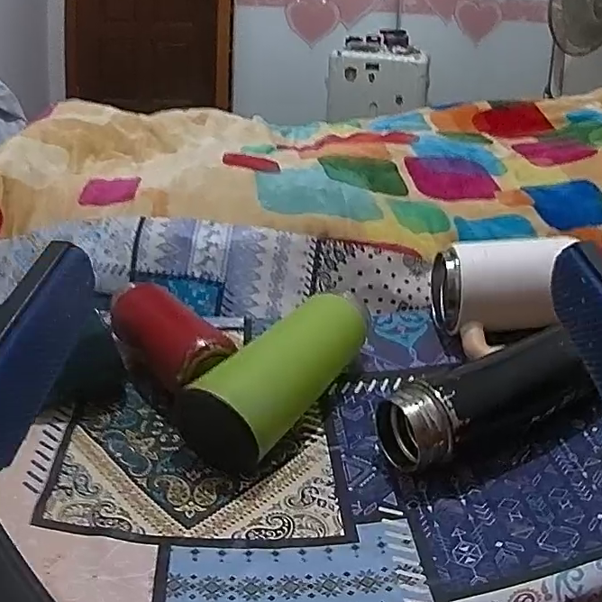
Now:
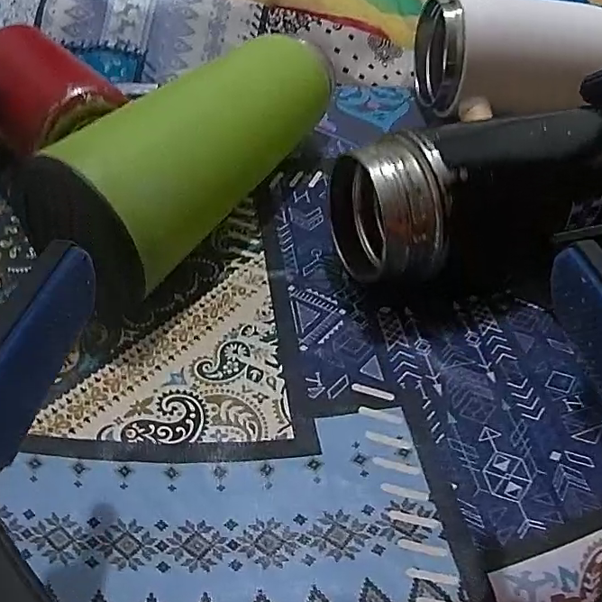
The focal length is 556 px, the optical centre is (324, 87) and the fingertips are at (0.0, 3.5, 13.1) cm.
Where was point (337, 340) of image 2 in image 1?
[371, 484]
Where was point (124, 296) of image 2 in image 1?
[245, 464]
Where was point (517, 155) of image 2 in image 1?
[502, 391]
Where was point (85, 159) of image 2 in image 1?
[221, 390]
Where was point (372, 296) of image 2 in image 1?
[404, 472]
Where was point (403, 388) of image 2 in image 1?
[408, 509]
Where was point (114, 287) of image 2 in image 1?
[238, 458]
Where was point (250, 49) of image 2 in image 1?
[311, 306]
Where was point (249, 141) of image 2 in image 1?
[315, 370]
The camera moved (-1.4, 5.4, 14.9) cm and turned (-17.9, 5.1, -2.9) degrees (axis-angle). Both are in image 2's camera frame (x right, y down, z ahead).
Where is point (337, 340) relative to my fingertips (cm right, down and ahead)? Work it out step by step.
Match in image 1: (371, 484)
Lens distortion: too large to triangulate
Depth by eye ≈ 18.8 cm
Right of the camera ≈ 0.5 cm
Down from the camera ≈ 9.2 cm
Offset = (right, down, depth) - fingertips = (0.5, 9.2, 18.8) - (0.0, 3.5, 13.1) = (0.5, 5.7, 5.7) cm
Would closing now pinch that exact spot? no
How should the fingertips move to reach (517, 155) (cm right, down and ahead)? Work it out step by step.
Match in image 1: (502, 391)
Lens distortion: too large to triangulate
Depth by eye ≈ 20.2 cm
Right of the camera ≈ 7.4 cm
Down from the camera ≈ 2.6 cm
Offset = (right, down, depth) - fingertips = (7.4, 2.6, 20.2) - (0.0, 3.5, 13.1) = (7.4, -0.9, 7.1) cm
Would closing now pinch that exact spot? no
